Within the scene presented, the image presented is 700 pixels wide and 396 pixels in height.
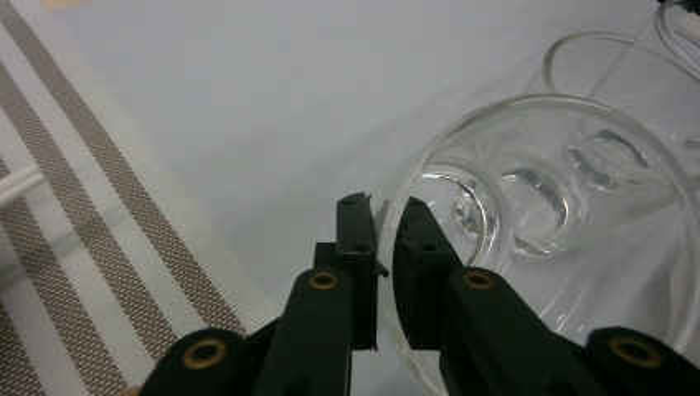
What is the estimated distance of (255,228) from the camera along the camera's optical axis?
0.176 meters

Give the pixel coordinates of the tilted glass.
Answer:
(530, 205)

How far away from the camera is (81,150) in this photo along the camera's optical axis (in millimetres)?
184

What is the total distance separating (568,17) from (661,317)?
25.6 centimetres

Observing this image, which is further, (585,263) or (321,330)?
(585,263)

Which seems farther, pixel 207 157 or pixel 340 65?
pixel 340 65

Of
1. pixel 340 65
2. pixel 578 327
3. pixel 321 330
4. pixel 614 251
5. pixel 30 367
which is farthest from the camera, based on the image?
pixel 340 65

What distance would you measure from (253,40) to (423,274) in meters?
0.221

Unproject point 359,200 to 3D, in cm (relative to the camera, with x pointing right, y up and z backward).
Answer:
(0.3, -0.1, -11.3)

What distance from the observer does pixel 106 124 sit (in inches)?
7.63

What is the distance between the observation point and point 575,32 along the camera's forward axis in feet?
0.985

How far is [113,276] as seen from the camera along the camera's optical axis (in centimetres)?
15.6

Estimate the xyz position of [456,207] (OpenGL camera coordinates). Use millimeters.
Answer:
(58, -5, -193)

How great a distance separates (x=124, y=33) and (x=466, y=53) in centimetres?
23.6

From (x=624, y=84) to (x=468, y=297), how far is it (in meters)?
0.301

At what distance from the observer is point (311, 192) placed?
190 millimetres

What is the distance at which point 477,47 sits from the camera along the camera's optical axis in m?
0.272

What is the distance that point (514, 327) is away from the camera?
0.191 ft
